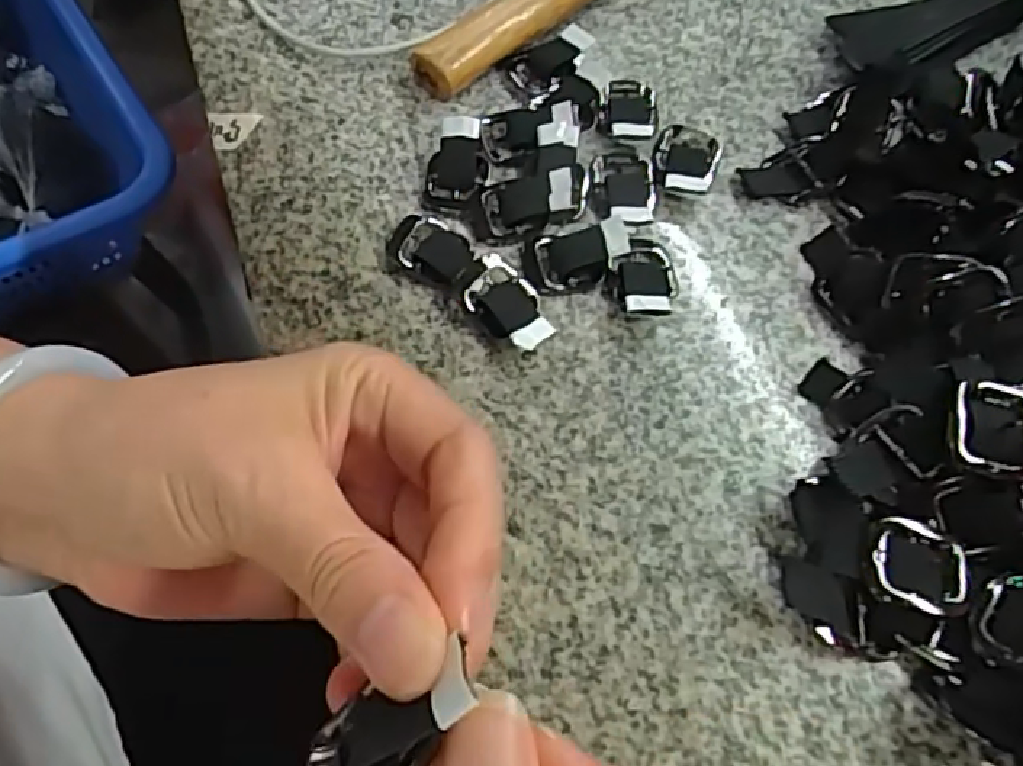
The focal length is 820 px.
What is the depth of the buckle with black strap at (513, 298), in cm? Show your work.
Opposite edges: (473, 265), (552, 337)
Real size ≈ 3.9 cm
Size in the image = √((552 - 473)² + (337 - 265)²) = 107 px
Depth = focal length × real size / size in the image = 820 × 3.9 / 107 = 29.9 cm
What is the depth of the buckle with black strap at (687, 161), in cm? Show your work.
Opposite edges: (684, 124), (684, 196)
Real size ≈ 2.9 cm
Size in the image = 196 - 124 = 72 px
Depth = focal length × real size / size in the image = 820 × 2.9 / 72 = 33.0 cm
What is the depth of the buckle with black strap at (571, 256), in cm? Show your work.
Opposite edges: (524, 268), (630, 249)
Real size ≈ 4.0 cm
Size in the image = √((630 - 524)² + (268 - 249)²) = 108 px
Depth = focal length × real size / size in the image = 820 × 4.0 / 108 = 30.4 cm
